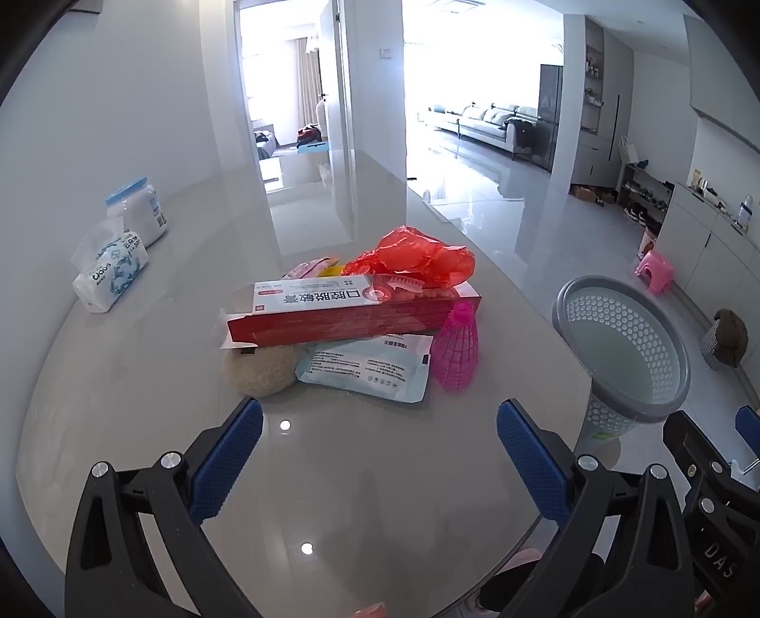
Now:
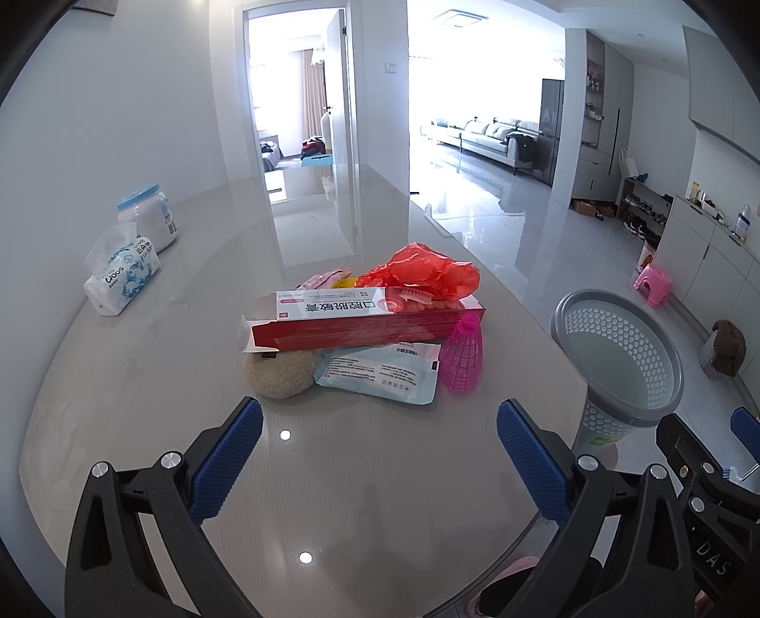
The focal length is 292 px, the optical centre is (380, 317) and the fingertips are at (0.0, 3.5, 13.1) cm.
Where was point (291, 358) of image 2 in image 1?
[270, 354]
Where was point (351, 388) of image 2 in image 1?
[336, 385]
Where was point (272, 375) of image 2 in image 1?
[251, 372]
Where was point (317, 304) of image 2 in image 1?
[296, 295]
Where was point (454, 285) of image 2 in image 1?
[447, 271]
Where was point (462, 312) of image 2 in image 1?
[456, 301]
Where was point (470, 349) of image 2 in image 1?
[464, 341]
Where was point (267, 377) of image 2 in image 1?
[245, 374]
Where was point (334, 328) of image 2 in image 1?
[316, 320]
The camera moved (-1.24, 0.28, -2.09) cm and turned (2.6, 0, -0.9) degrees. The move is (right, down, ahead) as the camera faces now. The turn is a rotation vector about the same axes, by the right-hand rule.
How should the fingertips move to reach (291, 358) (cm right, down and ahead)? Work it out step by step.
Same point in image 1: (270, 354)
Lens distortion: too large to triangulate
Depth by eye ≈ 24.7 cm
Right of the camera ≈ -7.9 cm
Down from the camera ≈ 3.6 cm
Offset = (right, down, depth) - fingertips = (-7.9, 3.6, 24.7) - (0.0, 3.5, 13.1) = (-7.9, 0.1, 11.6) cm
Between the fingers? no
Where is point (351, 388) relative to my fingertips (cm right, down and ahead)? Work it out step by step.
Same point in image 1: (336, 385)
Lens distortion: small
Corrected for the turn = (336, 385) rotated by (-2.6, 0, 0.9) degrees = (334, 398)
Parallax in x = 334 - 351 = -17 px
Pixels from centre = 334 - 380 = -46 px
Depth = (focal length · move right - pixels from centre · move ahead) / parallax = (292 · (-1.24) - (-46) · (-2.09)) / (-17) = (-362.08 - 96.14) / (-17) = -458.22 / (-17) = 27.0 cm
Right of the camera ≈ -2.7 cm
Down from the camera ≈ 6.7 cm
Offset = (right, down, depth) - fingertips = (-2.7, 6.7, 27.0) - (0.0, 3.5, 13.1) = (-2.7, 3.2, 13.9) cm
Between the fingers? no
